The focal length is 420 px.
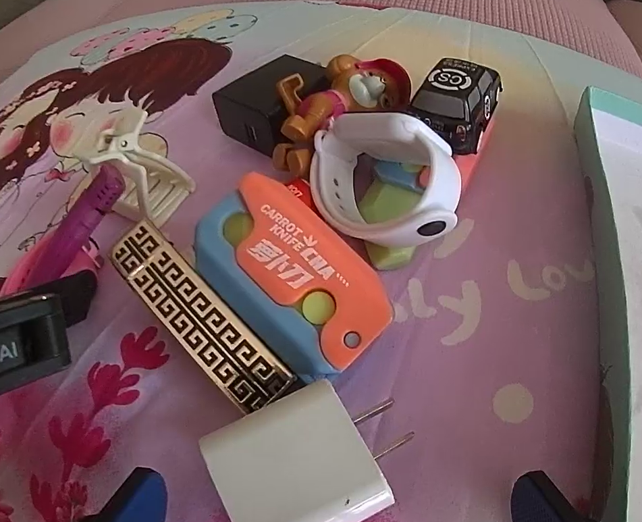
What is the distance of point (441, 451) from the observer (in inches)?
4.52

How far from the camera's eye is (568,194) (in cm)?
17.1

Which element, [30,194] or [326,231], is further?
[30,194]

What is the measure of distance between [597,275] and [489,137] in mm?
91

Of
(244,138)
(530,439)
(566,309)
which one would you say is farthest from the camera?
(244,138)

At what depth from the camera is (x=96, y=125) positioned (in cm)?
24.7

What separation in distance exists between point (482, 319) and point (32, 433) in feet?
0.60

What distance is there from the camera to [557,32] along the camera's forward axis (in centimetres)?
32.1

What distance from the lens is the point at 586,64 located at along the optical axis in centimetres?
25.3

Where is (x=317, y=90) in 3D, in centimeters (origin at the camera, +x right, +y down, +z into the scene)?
(-0.2, -8.3, 19.1)

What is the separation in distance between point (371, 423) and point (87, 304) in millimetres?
121

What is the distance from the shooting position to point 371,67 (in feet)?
0.62

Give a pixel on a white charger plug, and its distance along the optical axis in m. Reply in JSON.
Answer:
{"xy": [295, 474], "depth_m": 0.095}

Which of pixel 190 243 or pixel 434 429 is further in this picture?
pixel 190 243

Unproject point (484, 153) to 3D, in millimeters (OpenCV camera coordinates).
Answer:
(78, -56, 189)

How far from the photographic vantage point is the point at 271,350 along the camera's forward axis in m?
0.13

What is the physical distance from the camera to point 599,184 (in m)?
0.14
